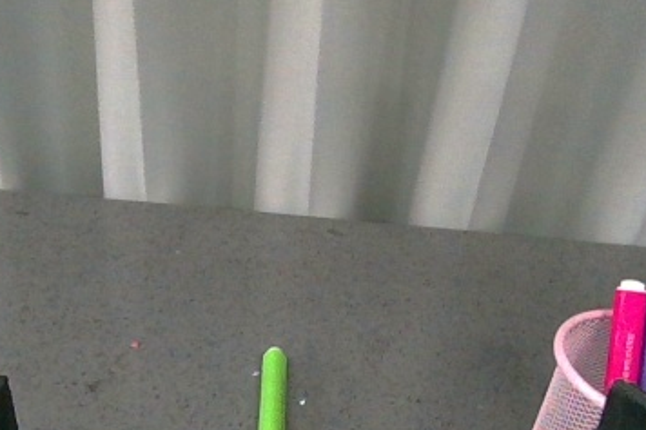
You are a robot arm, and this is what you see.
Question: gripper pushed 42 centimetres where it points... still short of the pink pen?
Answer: No.

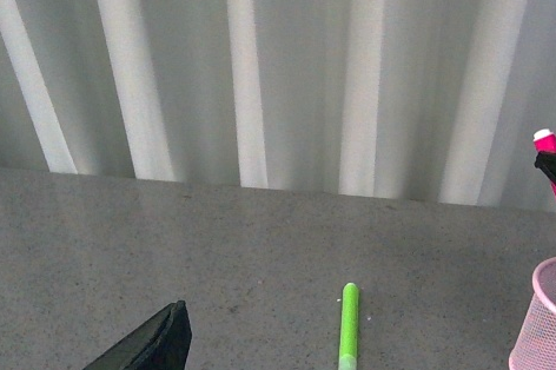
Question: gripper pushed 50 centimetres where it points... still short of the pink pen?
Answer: No.

